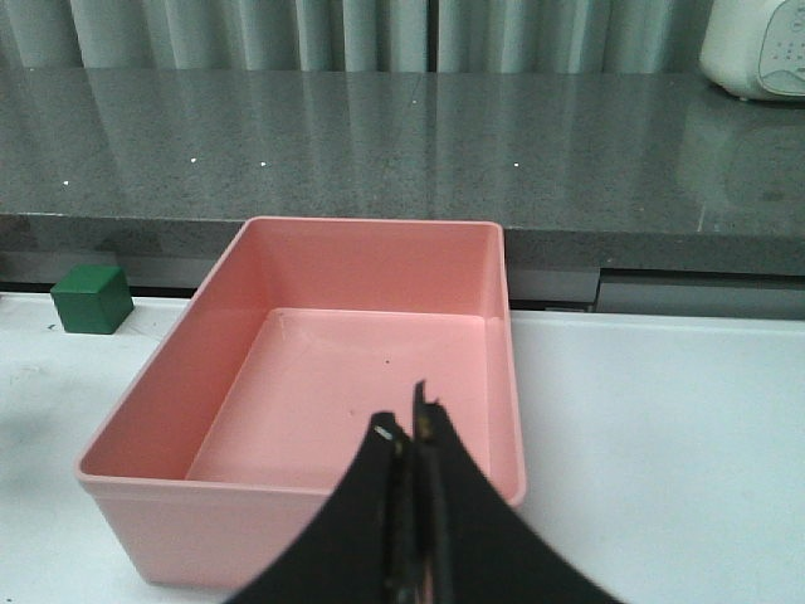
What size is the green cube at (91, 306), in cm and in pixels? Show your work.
True span ≈ 6.6 cm
Endpoints: (91, 266), (91, 332)
Span in the image = 332 - 266 = 66 px
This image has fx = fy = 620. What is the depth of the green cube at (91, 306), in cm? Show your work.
Distance from the camera = focal length * true span / span in the image = 620 * 6.6 / 66 = 62.0 cm
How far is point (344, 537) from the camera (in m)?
0.074
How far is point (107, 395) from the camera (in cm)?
53.1
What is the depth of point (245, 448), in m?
0.468
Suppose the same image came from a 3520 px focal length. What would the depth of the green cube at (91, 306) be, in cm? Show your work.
Distance from the camera = focal length * true span / span in the image = 3520 * 6.6 / 66 = 352.0 cm
